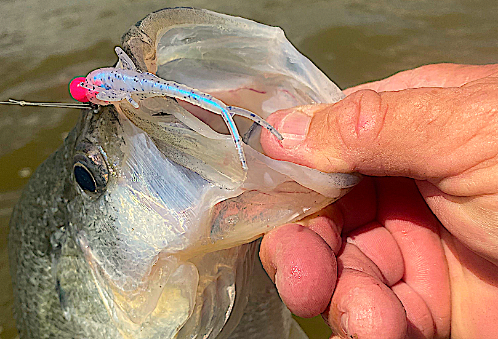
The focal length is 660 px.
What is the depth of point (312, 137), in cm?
18.9
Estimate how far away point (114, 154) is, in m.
0.202
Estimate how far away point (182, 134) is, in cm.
18.4
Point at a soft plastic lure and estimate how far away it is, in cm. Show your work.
Position in the image: (152, 87)
Endpoints: (75, 78), (282, 137)
Apparent size = √((282 − 75)² + (137 − 78)²) = 215 px
Real size ≈ 5.7 cm
Distance from the camera = focal length × real size / apparent size = 660 × 5.7 / 215 = 17.5 cm
